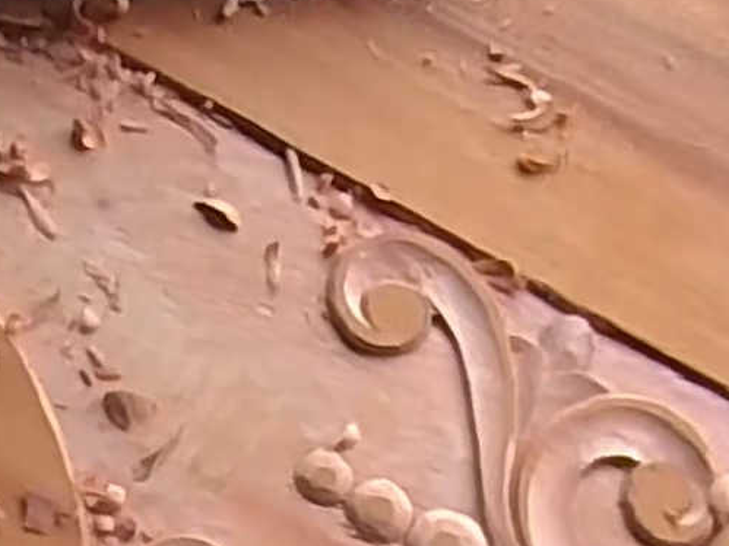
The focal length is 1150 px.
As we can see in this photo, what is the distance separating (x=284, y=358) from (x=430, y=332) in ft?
0.19

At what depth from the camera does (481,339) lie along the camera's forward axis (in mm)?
465

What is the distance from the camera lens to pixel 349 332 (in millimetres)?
458

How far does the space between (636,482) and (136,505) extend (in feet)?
0.61

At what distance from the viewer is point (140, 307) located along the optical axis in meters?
0.45

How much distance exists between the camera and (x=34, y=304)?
1.447ft

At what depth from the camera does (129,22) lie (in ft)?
1.60

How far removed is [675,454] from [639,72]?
16.6cm

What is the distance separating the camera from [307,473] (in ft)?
1.42

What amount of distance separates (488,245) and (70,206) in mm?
170

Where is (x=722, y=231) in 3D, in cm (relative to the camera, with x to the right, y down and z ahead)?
(14.2, -1.7, 50.2)

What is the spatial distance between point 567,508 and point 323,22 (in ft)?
0.74

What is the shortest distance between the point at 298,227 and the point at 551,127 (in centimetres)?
11.6

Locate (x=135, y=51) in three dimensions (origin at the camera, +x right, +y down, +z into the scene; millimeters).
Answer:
(-99, -95, 487)

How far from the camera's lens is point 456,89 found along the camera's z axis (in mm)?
504

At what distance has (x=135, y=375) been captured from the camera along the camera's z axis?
438mm

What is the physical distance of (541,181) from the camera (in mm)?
494

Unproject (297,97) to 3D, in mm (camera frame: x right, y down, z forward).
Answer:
(-30, -75, 492)
